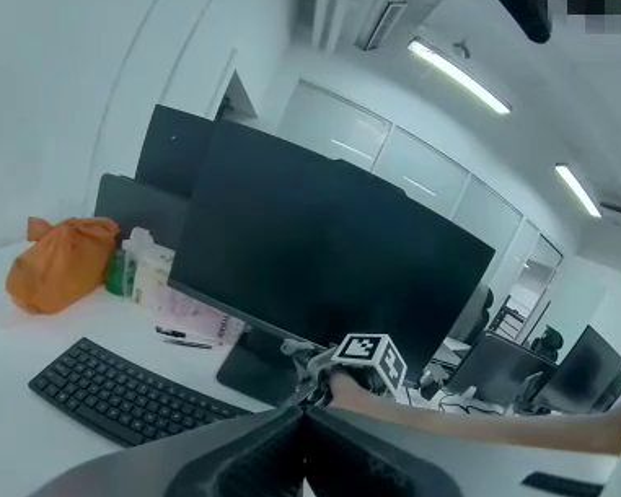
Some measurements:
(1) Identify whichever of the monitor near x=318, y=253 and the spot at x=504, y=373 lies farther from the camera.
Solution: The spot at x=504, y=373.
(2) How far into the scene is the spot at x=359, y=382, counting from the camera?
Solution: 0.30 m.
(3) Of the spot at x=75, y=347 and the spot at x=305, y=95, which lies nearer to the camera?
Solution: The spot at x=75, y=347.
